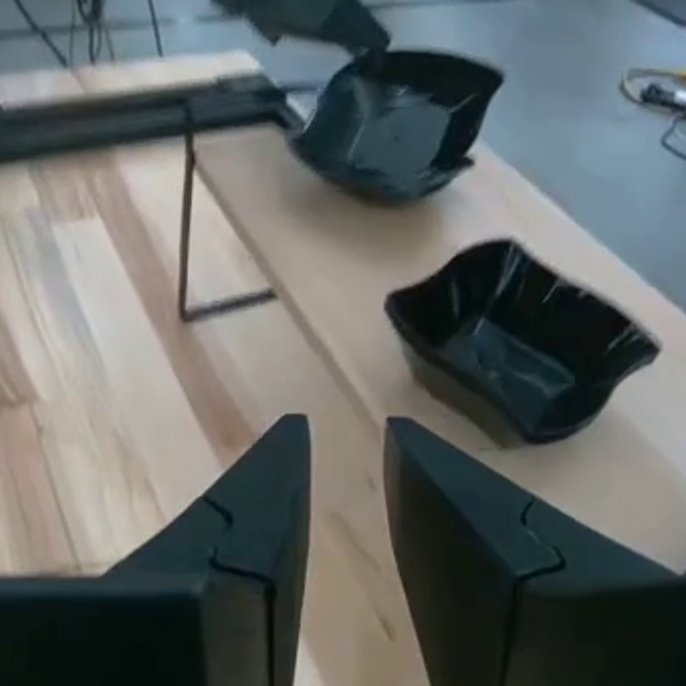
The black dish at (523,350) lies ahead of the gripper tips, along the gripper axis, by 0.19 m.
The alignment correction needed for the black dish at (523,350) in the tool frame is 0.10 m to the right and 0.06 m down.
